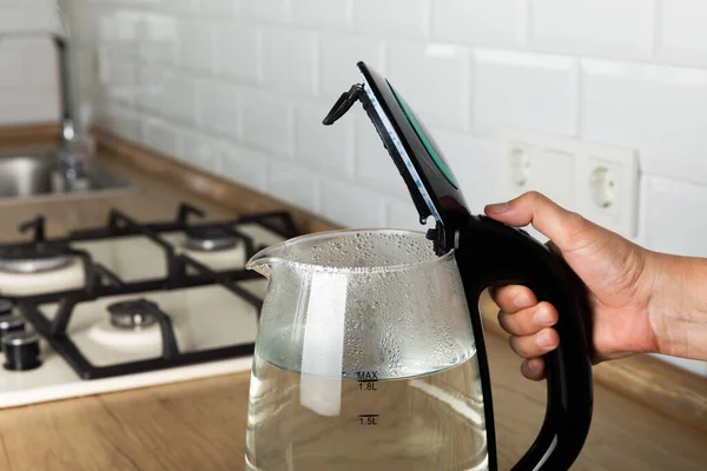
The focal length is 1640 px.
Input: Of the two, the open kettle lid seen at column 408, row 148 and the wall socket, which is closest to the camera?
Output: the open kettle lid
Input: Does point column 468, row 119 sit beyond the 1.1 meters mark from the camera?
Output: yep
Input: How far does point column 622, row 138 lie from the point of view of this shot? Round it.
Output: 1.4 meters
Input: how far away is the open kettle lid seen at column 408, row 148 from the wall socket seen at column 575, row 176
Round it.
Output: 0.4 meters
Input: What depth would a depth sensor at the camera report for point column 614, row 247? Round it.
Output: 1.2 meters
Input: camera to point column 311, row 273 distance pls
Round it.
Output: 1.0 meters
